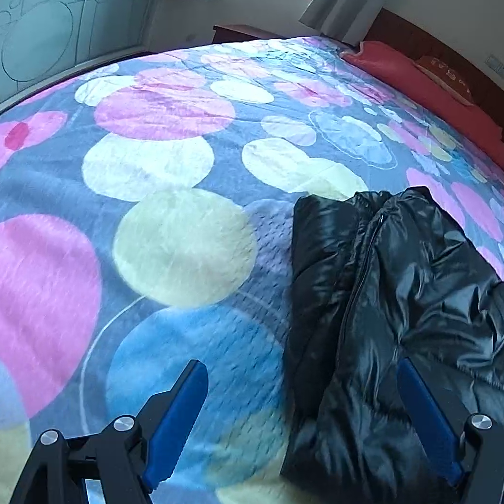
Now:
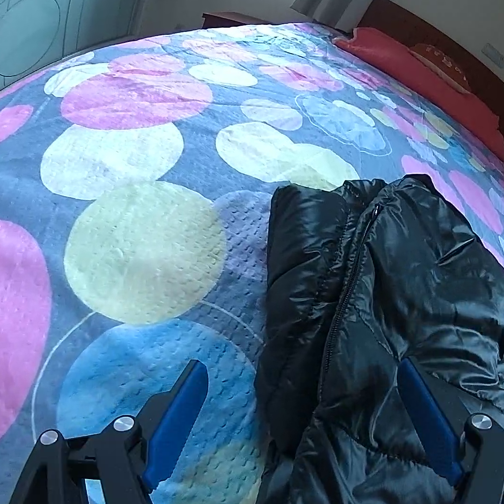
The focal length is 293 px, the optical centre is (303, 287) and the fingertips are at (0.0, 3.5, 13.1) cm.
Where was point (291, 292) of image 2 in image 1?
[314, 282]
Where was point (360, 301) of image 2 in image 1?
[369, 291]
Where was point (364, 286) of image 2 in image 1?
[372, 279]
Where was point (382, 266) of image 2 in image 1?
[385, 265]
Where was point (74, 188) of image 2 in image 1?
[118, 190]
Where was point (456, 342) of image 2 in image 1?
[447, 327]
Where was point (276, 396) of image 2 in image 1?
[301, 367]
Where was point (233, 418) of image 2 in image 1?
[264, 389]
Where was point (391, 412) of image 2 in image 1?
[390, 382]
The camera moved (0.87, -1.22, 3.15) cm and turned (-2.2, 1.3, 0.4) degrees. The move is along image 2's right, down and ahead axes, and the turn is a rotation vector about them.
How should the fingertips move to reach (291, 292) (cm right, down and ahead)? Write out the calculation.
Match in image 1: (314, 282)
Lens distortion: small
Without the rotation = (314, 282) rotated by (2.2, -1.3, -0.4) degrees = (307, 271)
Disparity in y = 271 - 292 = -21 px
Pixels from centre = 271 - 287 = -16 px
Depth = (focal length * move down - pixels from centre * move ahead) / disparity = (293 * (-1.22) - (-16) * 3.15) / (-21) = (-357.46 - (-50.4)) / (-21) = -307.06 / (-21) = 14.6 cm
Right of the camera = (x - centre x) * depth / focal length = (291 - 303) * 14.6 / 293 = -0.6 cm
Down from the camera = (y - centre y) * depth / focal length = (292 - 287) * 14.6 / 293 = 0.2 cm
Offset = (right, down, depth) - fingertips = (-0.6, 0.2, 14.6) - (0.0, 3.5, 13.1) = (-0.6, -3.3, 1.5) cm
Would the fingertips close on that exact spot? no
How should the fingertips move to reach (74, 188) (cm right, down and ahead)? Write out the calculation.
Match in image 1: (118, 190)
Lens distortion: too large to triangulate
Depth ~ 14.5 cm
Right of the camera ~ -15.5 cm
Down from the camera ~ -6.7 cm
Offset = (right, down, depth) - fingertips = (-15.5, -6.7, 14.5) - (0.0, 3.5, 13.1) = (-15.5, -10.2, 1.4) cm
Would the fingertips close on that exact spot? no
